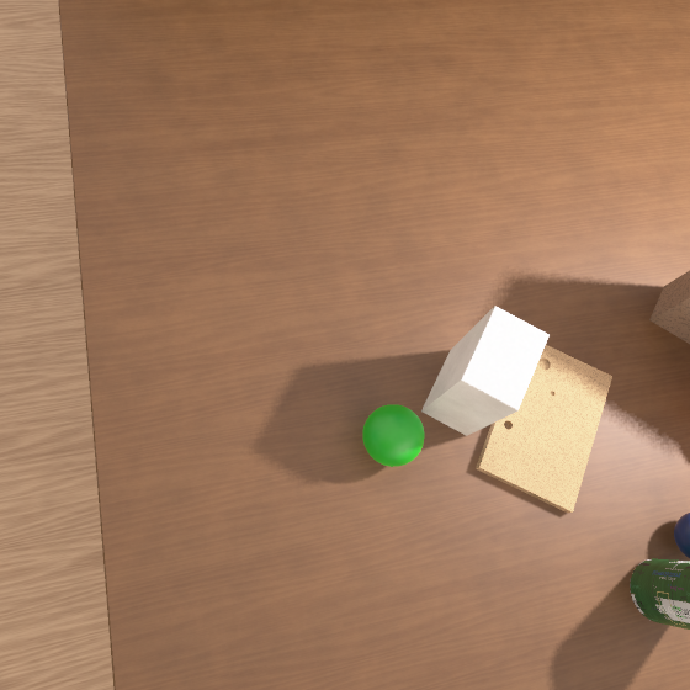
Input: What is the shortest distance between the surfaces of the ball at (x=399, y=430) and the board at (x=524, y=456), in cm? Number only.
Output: 7.5
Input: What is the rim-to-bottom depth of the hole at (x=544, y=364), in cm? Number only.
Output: 0.5
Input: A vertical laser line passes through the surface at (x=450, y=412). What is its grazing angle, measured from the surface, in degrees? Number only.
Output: 0
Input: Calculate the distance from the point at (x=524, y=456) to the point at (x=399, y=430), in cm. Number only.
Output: 16.7
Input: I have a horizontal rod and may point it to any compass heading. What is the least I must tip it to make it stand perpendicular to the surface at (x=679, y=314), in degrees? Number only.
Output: 0
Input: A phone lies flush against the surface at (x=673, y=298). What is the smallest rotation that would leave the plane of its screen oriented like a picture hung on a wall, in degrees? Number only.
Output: 0
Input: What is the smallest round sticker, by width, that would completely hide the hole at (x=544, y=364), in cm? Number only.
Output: 1.5
